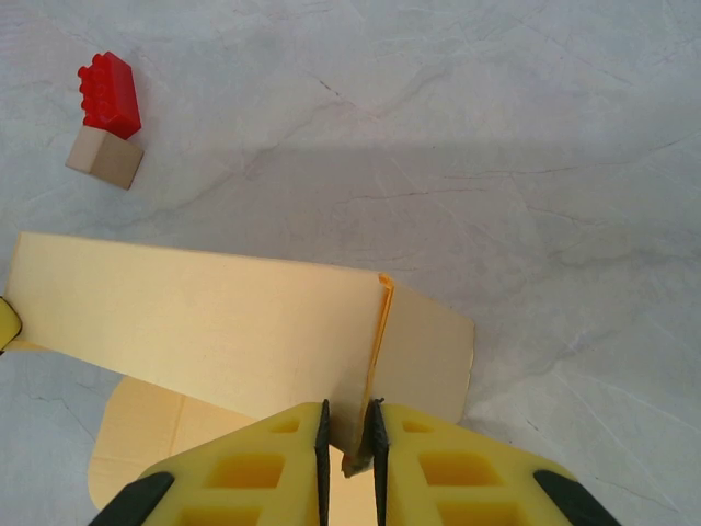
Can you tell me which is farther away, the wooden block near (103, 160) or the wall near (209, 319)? wooden block
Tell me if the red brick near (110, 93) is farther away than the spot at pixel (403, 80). Yes.
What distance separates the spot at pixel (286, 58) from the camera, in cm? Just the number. 26.0
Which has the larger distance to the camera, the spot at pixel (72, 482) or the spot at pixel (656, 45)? spot at pixel (72, 482)
